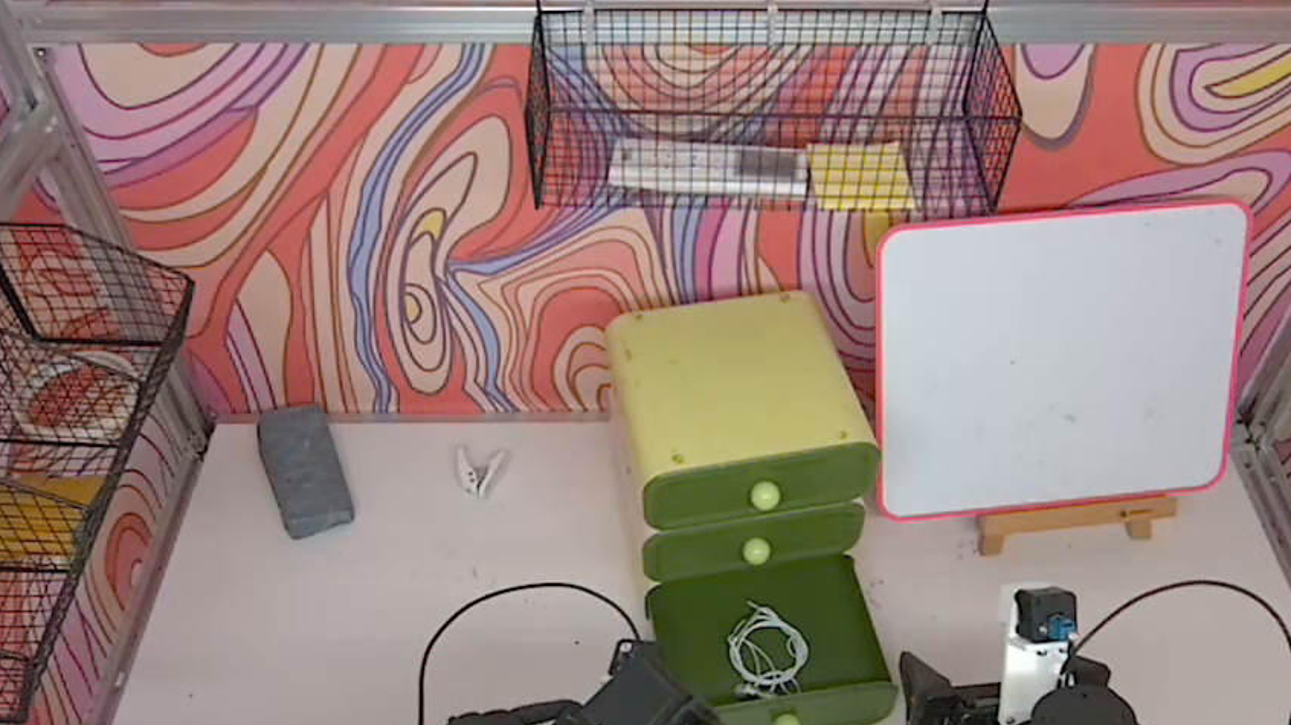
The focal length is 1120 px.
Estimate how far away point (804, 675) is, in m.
1.008
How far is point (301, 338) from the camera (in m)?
1.183
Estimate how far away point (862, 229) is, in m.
1.089
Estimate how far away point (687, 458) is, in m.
0.885
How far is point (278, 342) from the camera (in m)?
1.184
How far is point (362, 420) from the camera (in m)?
1.261
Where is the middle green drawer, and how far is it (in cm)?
(716, 550), 96.2 cm
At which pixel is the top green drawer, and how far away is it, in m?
(785, 481), 0.906 m
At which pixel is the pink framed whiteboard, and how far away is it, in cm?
(1049, 359), 103.1 cm
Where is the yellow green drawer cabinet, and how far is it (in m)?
(754, 386), 0.943 m
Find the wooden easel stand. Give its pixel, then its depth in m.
(1137, 516), 1.078 m
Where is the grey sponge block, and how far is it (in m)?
(312, 492), 1.133 m
